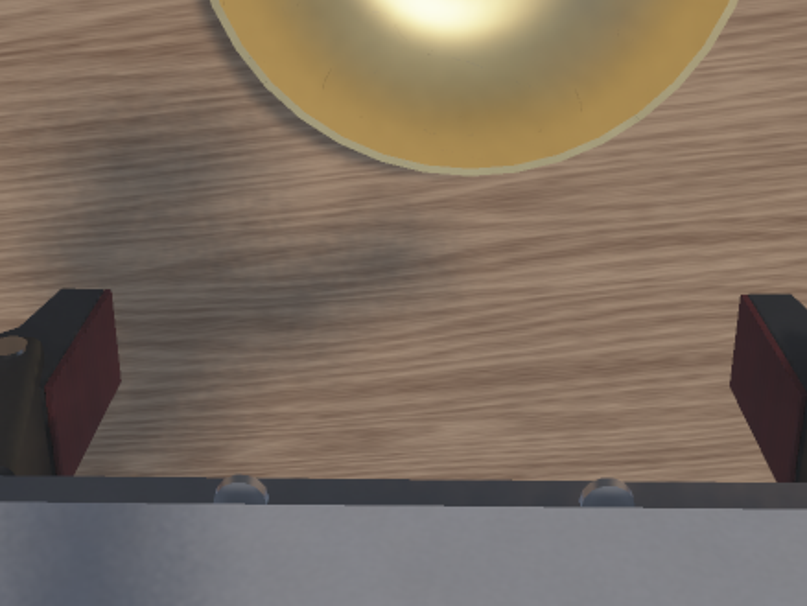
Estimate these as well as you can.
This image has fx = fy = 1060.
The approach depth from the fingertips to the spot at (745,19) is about 30cm.
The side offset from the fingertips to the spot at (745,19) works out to 13cm right.
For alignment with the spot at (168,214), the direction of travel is left.
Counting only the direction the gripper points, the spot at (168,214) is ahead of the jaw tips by 31cm.
